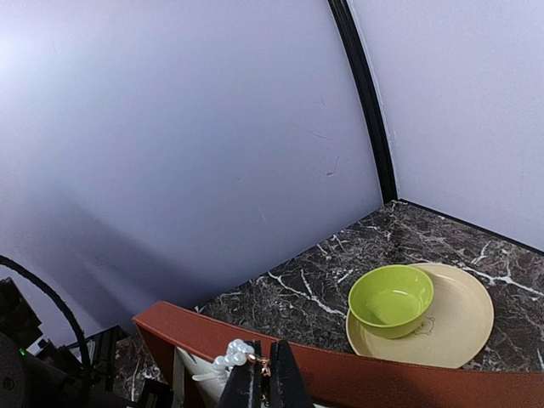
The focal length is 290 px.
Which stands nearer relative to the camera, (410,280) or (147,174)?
(410,280)

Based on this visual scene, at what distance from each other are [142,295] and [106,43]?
49.9 cm

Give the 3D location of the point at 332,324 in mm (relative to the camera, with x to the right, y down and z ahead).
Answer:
(101, 176, 397)

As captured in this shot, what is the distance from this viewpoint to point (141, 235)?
52.7cm

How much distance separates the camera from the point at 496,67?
12.07 inches

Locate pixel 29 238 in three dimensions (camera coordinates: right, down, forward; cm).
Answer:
(-46.4, 6.6, 44.4)

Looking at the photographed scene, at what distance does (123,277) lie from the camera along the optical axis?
0.53 m

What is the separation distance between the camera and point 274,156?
0.58 m

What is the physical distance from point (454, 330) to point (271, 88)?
51.8 cm

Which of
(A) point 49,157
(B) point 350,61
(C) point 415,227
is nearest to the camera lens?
(A) point 49,157

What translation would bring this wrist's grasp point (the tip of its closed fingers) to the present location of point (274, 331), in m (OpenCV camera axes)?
(0.015, 0.144, 0.330)

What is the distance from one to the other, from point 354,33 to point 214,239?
0.54 m

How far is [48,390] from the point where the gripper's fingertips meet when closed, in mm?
152

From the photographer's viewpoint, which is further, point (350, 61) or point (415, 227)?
point (350, 61)

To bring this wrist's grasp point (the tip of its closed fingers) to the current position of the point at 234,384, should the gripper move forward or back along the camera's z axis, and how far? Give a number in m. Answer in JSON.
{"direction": "back", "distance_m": 0.027}

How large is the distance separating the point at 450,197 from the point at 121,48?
70.2 cm

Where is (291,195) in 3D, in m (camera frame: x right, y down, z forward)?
(0.059, -0.021, 0.621)

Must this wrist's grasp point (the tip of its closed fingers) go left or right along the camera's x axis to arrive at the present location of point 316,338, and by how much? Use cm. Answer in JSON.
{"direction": "right", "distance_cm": 7.4}

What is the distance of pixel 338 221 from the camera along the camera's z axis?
68.2 centimetres

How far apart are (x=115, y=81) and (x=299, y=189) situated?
1.411 feet

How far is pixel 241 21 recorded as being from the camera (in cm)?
49.2

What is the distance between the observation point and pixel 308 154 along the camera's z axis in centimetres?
61.1

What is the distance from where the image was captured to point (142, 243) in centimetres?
53.2

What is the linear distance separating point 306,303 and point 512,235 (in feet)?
1.31

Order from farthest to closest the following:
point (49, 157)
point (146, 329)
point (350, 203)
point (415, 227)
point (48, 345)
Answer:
point (350, 203), point (415, 227), point (49, 157), point (48, 345), point (146, 329)

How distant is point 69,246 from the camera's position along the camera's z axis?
1.570ft

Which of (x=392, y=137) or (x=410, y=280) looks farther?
(x=392, y=137)
